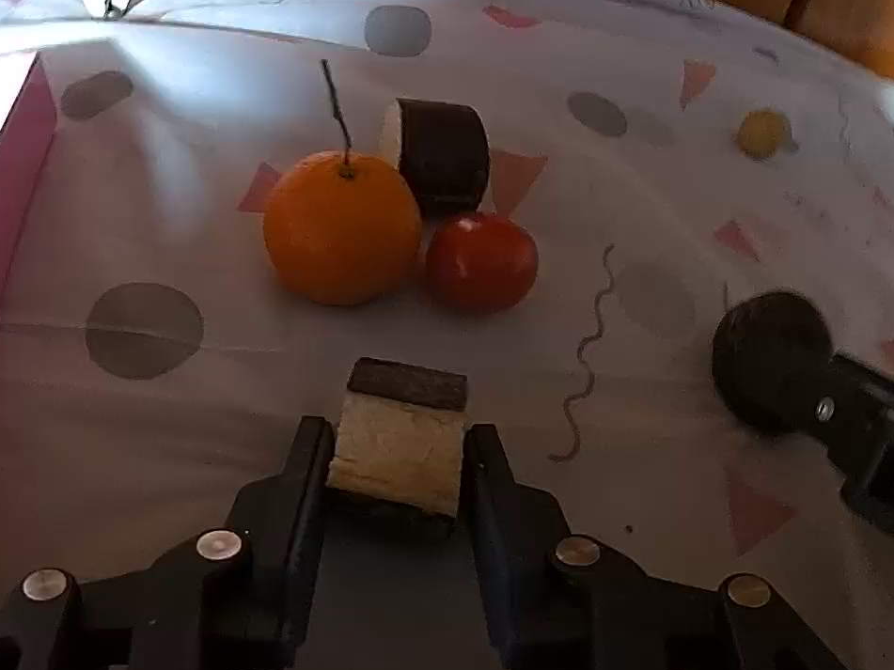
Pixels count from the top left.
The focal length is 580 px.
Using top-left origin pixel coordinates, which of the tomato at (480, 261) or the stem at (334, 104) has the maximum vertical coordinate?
the tomato
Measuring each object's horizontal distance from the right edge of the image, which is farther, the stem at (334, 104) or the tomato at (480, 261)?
the stem
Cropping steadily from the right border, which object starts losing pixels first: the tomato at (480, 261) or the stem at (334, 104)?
the tomato
